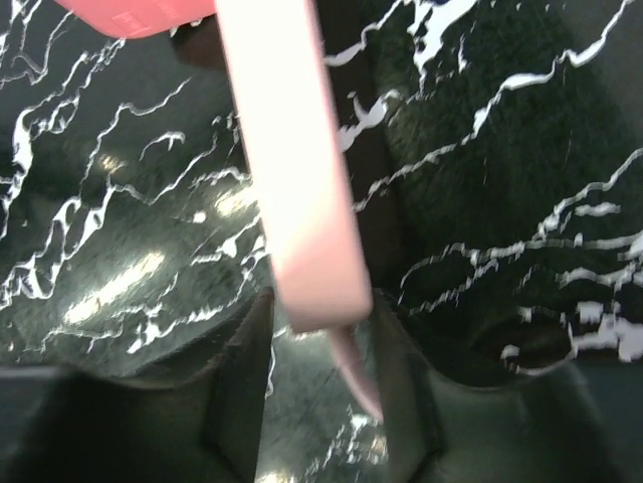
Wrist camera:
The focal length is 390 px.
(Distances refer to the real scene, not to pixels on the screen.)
the spot at pixel [27, 166] to the spot at pixel [612, 64] straight line: 27.6 centimeters
farthest of the spot at pixel [203, 114] and the spot at pixel [392, 143]: the spot at pixel [203, 114]
the spot at pixel [256, 89] distance to camera: 11.7 centimeters
distance camera to the spot at pixel [286, 384]: 18.4 centimeters
the spot at pixel [612, 64] camera depth: 12.4 centimeters
the spot at pixel [64, 223] range from camera: 21.6 centimeters
